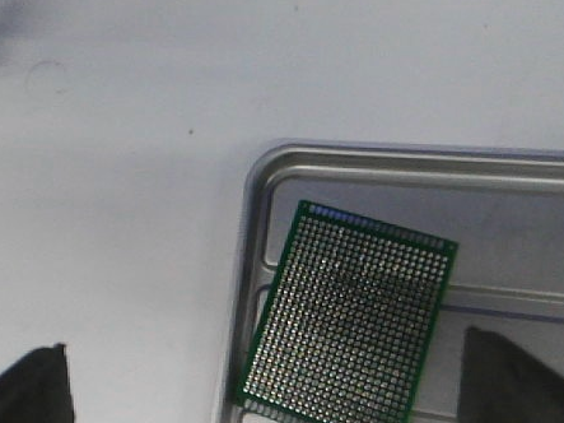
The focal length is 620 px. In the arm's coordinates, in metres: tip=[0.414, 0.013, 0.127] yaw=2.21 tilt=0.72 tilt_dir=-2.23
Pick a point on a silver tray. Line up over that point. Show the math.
Silver tray: pixel (558, 270)
Spot straight below the gripper: (338, 402)
Error right in the picture ≈ 0.077 m
Error up in the picture ≈ 0.040 m
Picture right, in the arm's axes = (cos(yaw), sin(yaw)) = (cos(2.21), sin(2.21)) = (-0.597, 0.803)
Picture up, in the arm's axes = (-sin(yaw), cos(yaw)) = (-0.803, -0.597)
Move = error right × picture right + error up × picture up = 0.077 × (-0.597, 0.803) + 0.040 × (-0.803, -0.597) = (-0.078, 0.038) m
New position = tip + move = (0.414, 0.013) + (-0.078, 0.038) = (0.336, 0.051) m
Distance to move = √((-0.078)² + 0.038²) = 0.087 m
Lined up before the move (within 0.02 m)? 0.087 ≥ 0.02, so no
